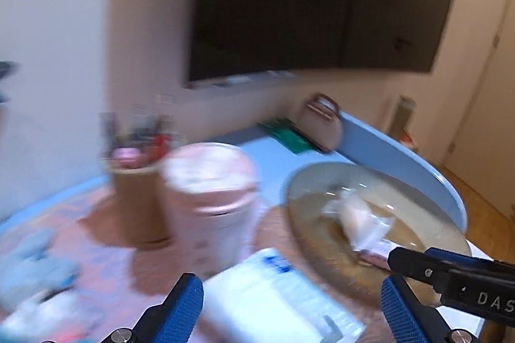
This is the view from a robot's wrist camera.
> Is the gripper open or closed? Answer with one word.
Open
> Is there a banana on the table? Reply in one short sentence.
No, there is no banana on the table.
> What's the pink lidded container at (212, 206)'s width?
7.9 centimeters.
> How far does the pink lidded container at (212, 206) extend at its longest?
12.0 centimeters.
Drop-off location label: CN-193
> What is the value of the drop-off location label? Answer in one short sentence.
The drop-off location label is CN-193.
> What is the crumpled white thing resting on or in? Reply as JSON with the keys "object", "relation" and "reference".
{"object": "crumpled white thing", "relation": "on", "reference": "large round tray"}
